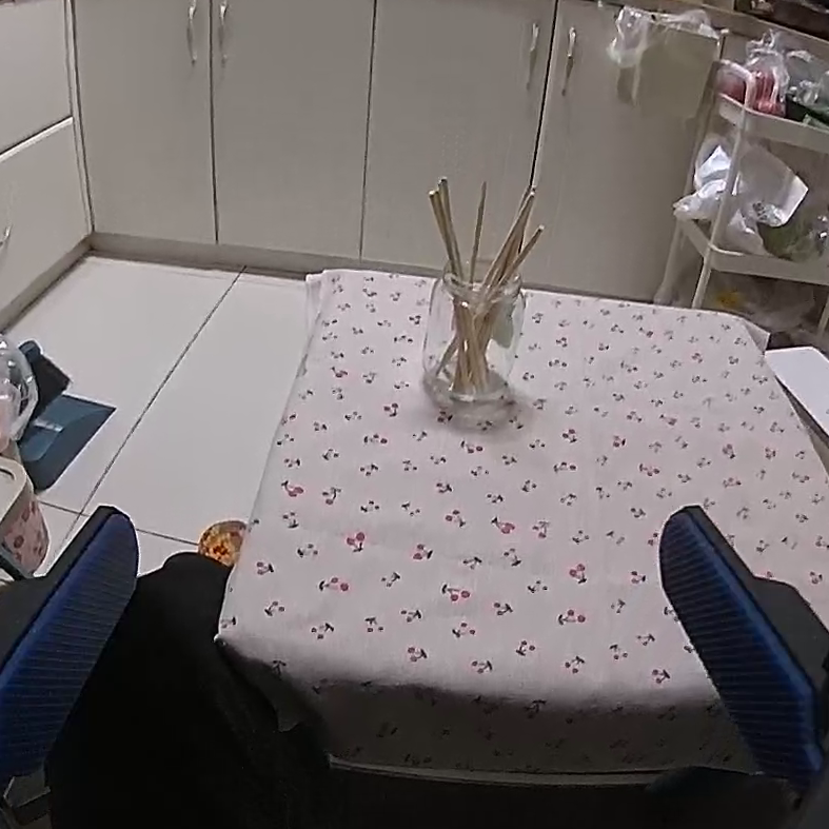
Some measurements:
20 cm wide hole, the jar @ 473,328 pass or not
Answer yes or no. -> yes
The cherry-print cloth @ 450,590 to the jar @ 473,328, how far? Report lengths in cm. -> approximately 23.4 cm
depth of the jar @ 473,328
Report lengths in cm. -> approximately 55.9 cm
